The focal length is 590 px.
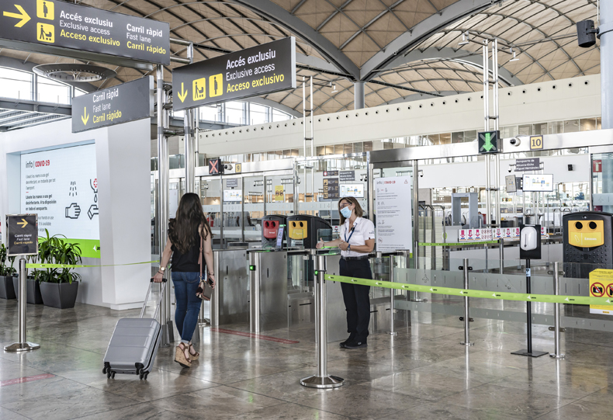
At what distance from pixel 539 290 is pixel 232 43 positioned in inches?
1075

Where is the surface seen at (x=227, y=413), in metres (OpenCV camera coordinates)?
(-0.55, 1.41, 4.11)

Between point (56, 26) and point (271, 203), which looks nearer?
point (56, 26)

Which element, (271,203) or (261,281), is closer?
(261,281)

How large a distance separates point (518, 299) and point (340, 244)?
84.4 inches

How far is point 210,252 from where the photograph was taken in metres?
5.65

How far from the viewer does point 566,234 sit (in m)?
6.76

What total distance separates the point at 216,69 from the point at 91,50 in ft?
4.83

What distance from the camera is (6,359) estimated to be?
19.4 feet

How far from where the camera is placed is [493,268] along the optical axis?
6.73 metres

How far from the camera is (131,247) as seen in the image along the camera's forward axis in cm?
934

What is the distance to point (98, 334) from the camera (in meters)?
7.14

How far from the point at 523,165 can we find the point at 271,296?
6.17 metres

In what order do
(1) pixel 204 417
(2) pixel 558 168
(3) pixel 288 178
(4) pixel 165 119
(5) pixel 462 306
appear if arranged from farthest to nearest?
(2) pixel 558 168 > (3) pixel 288 178 > (4) pixel 165 119 > (5) pixel 462 306 > (1) pixel 204 417

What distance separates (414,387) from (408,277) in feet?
7.98

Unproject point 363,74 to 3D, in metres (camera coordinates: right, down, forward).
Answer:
(2.85, -6.78, 29.66)

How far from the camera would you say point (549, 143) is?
8.23 m

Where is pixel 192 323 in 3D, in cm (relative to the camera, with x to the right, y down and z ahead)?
(-108, 107, 561)

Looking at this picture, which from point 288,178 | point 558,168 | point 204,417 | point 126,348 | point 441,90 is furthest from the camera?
point 441,90

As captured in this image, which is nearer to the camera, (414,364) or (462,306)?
(414,364)

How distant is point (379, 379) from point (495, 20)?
27.0 m

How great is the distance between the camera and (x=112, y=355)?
200 inches

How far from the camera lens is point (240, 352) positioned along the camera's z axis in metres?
6.19
